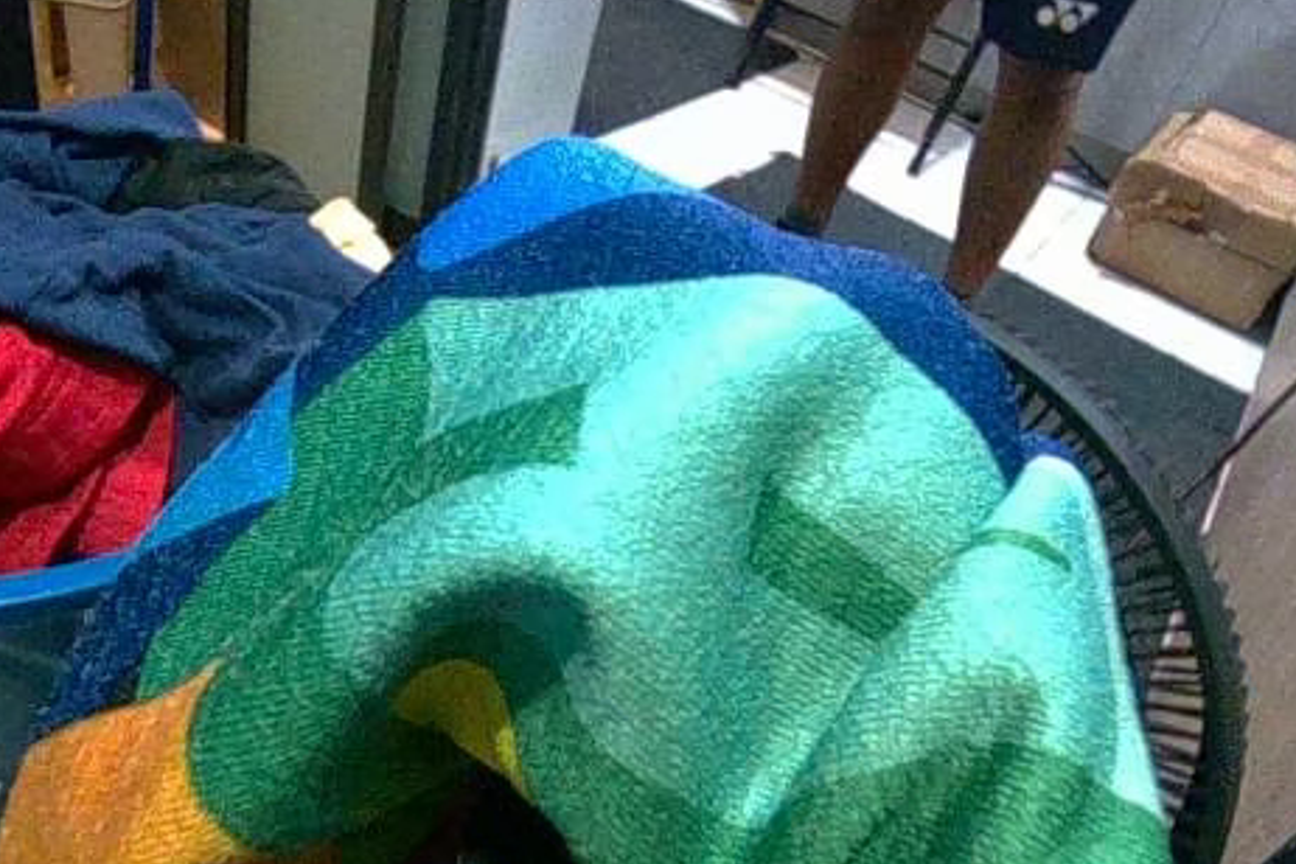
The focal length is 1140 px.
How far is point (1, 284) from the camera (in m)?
0.420
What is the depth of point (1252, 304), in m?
1.794
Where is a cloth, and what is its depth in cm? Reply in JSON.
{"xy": [671, 525], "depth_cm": 6.2}
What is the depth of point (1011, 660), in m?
0.063
